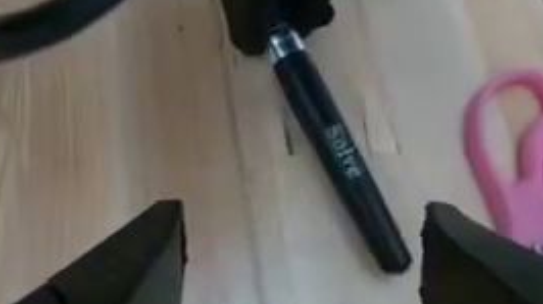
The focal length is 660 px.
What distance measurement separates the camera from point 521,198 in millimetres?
217

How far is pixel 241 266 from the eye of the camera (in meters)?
0.181

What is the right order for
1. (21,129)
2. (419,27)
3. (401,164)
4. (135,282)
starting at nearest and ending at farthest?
(135,282)
(21,129)
(401,164)
(419,27)

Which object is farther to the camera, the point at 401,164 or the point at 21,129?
the point at 401,164

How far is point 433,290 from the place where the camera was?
9.8cm

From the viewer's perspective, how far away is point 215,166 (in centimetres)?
19.0

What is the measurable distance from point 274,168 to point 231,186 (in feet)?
0.048

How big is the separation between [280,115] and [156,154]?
4.2 centimetres

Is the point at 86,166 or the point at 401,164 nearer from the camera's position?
the point at 86,166

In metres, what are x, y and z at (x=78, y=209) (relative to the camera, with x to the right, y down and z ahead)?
(-0.051, 0.015, 0.173)

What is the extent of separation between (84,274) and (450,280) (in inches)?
1.89

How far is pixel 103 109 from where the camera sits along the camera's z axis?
0.187 metres

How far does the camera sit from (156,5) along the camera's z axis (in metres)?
0.207

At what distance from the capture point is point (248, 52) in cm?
20.8

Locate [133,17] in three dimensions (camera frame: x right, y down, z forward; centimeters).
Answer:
(-4.3, -4.2, 20.3)

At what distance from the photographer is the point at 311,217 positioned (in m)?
0.194

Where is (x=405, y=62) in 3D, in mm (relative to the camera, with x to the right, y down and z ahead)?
(46, -31, 229)

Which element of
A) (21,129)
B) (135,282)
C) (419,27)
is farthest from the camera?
(419,27)

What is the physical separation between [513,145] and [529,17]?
61 millimetres

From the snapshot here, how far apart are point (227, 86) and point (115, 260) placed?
127 mm

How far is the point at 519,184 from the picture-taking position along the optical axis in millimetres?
219

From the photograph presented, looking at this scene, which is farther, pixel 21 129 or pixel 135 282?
pixel 21 129

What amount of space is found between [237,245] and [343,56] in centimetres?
7.7
